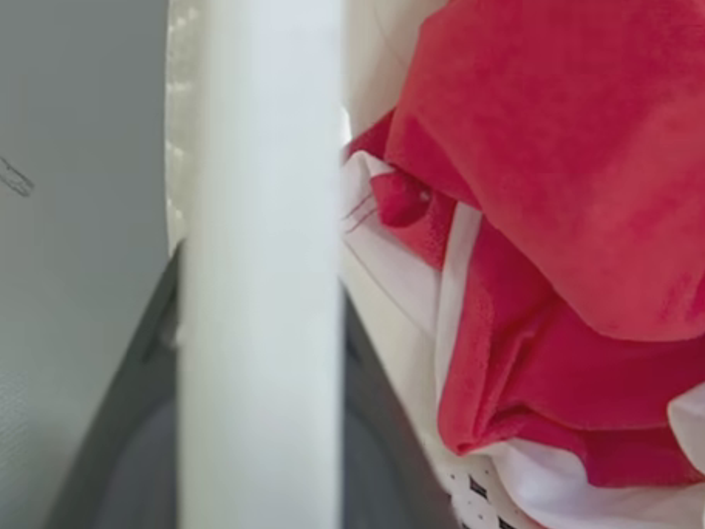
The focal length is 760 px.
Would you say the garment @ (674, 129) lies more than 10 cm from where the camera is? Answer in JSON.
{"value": true}

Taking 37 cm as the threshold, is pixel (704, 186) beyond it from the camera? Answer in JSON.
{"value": false}

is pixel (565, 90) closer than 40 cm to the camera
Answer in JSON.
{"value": true}

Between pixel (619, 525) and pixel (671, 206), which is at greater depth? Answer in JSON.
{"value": "pixel (619, 525)"}

